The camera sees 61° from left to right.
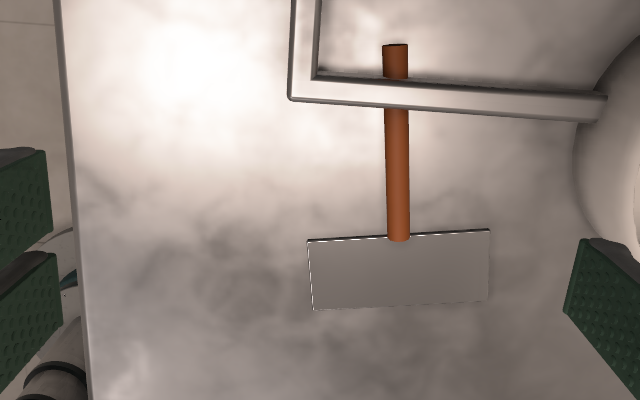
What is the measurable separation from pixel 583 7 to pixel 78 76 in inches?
17.53

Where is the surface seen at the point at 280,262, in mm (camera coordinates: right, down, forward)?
(-40, 63, 551)

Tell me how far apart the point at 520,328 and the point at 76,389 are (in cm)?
105.3

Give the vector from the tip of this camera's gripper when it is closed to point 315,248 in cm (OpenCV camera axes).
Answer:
(-0.3, 2.9, 36.3)

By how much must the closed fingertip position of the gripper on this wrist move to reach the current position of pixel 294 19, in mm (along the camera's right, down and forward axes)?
(-19, -164, 264)

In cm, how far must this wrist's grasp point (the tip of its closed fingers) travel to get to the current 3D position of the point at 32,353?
9.0

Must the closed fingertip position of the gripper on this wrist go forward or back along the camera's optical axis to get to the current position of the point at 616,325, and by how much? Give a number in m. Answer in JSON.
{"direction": "back", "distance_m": 0.025}

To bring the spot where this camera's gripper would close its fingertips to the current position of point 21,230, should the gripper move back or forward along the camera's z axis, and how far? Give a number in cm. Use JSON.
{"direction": "back", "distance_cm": 2.2}

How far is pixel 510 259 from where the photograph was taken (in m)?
0.55

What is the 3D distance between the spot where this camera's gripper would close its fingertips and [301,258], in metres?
0.38

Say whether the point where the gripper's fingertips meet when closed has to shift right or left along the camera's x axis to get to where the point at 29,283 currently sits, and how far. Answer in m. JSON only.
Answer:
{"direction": "left", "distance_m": 0.083}

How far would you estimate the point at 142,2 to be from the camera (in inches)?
18.42

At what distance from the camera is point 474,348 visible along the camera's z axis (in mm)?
583

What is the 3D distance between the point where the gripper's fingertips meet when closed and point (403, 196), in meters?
0.34

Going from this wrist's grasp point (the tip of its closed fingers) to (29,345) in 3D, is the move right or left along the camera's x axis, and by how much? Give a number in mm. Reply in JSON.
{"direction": "left", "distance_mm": 84}

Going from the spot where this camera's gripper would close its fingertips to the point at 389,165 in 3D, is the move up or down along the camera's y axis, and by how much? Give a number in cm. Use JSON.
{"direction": "up", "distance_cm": 5.0}

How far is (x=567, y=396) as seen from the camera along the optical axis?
604 millimetres

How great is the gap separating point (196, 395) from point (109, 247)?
19.4cm

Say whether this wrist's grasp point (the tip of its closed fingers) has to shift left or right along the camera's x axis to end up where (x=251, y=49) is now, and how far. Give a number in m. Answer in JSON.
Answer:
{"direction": "left", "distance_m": 0.058}

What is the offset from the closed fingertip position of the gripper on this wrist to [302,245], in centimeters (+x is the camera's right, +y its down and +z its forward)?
(-1.6, 2.7, 36.9)
